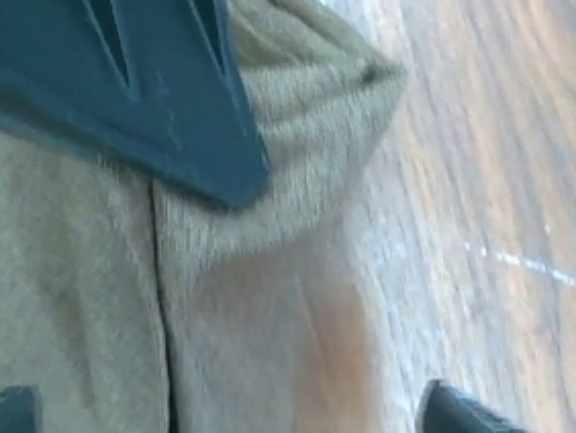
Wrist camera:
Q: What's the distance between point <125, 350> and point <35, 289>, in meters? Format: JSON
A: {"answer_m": 0.034}
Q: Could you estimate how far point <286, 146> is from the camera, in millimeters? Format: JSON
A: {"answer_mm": 192}
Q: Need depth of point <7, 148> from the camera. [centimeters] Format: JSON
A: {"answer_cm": 24.8}
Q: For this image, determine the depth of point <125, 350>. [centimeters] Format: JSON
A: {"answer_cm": 24.5}
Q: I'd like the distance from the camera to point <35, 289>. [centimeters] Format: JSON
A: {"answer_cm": 24.5}
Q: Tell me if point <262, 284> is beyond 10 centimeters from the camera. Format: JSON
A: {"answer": true}
